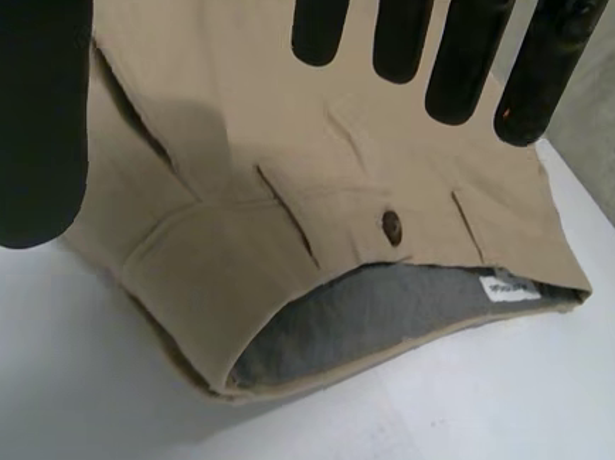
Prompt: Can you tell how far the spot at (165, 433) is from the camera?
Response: 0.172 meters

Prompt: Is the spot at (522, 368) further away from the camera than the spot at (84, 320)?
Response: Yes

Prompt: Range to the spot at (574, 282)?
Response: 0.425 meters

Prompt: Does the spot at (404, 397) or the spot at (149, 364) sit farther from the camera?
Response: The spot at (404, 397)

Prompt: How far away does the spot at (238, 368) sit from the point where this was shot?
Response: 0.200 meters

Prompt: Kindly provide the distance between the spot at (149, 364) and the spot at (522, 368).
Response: 0.227 meters

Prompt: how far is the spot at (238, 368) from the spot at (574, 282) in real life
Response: 0.321 meters

